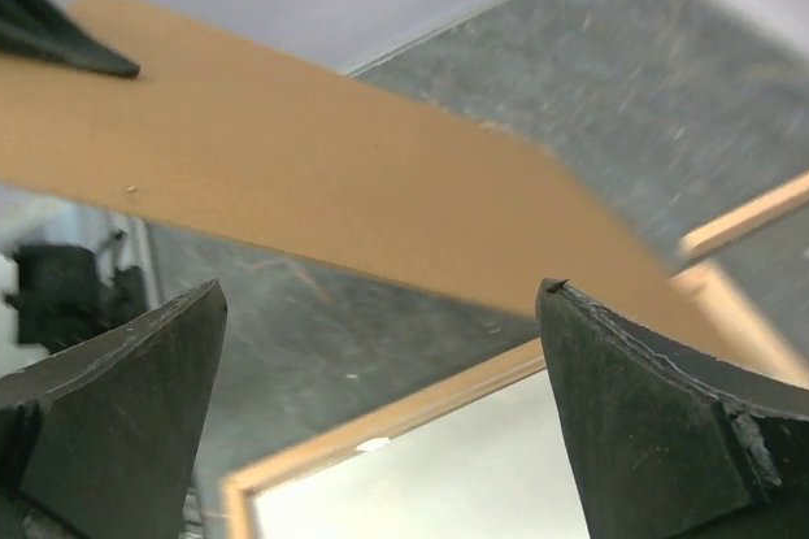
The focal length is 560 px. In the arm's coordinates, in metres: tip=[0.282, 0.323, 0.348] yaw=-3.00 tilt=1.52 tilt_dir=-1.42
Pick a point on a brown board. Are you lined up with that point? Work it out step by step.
Brown board: at (244, 148)
Spot straight below the gripper: (470, 512)
Gap right in the picture ~ -0.075 m
Gap up in the picture ~ 0.112 m
Picture right, in the arm's axes = (cos(yaw), sin(yaw)) = (cos(-3.00), sin(-3.00)) = (-0.990, -0.141)
Picture up, in the arm's axes = (-sin(yaw), cos(yaw)) = (0.141, -0.990)
Move = gap right * picture right + gap up * picture up = -0.075 * (-0.990, -0.141) + 0.112 * (0.141, -0.990) = (0.090, -0.100) m
Goal = tip + move = (0.282, 0.323) + (0.090, -0.100) = (0.372, 0.223) m
Distance to move = sqrt(0.090**2 + (-0.100)**2) = 0.135 m
Lined up (within 0.02 m)? 0.135 >= 0.02, so no
